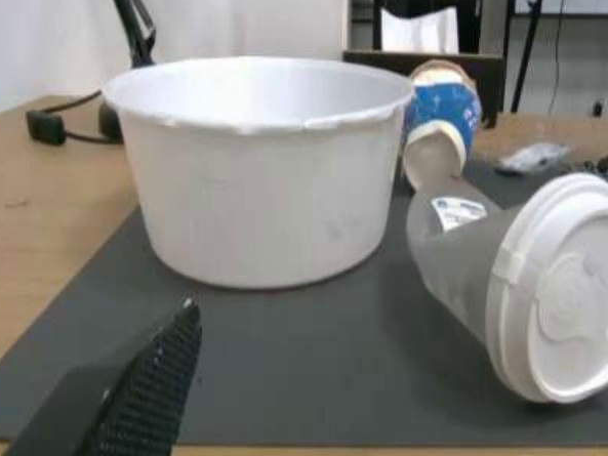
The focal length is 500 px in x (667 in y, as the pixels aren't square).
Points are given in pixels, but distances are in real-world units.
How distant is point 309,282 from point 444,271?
106mm

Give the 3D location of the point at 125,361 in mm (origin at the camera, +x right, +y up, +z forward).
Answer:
(-32, -18, 96)

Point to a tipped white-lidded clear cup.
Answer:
(527, 283)

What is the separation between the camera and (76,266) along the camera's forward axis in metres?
0.381

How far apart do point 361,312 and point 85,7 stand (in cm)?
68.4

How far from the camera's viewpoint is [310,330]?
0.302 m

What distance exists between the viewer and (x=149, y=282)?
355mm

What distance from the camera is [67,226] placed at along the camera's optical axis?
17.33 inches

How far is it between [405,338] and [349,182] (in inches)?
3.29

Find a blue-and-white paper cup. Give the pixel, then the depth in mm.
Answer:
[442, 117], 470 mm

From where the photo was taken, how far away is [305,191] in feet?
1.019

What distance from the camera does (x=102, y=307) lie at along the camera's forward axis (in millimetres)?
329

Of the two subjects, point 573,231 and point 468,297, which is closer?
point 573,231

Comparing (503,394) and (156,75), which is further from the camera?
(156,75)

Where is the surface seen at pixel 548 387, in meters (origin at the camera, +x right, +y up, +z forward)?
(0.112, -0.055, 0.219)

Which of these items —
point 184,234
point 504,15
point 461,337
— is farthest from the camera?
point 504,15

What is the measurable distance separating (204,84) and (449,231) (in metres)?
0.279

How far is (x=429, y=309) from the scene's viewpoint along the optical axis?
317 millimetres

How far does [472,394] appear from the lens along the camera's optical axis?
25.0 centimetres
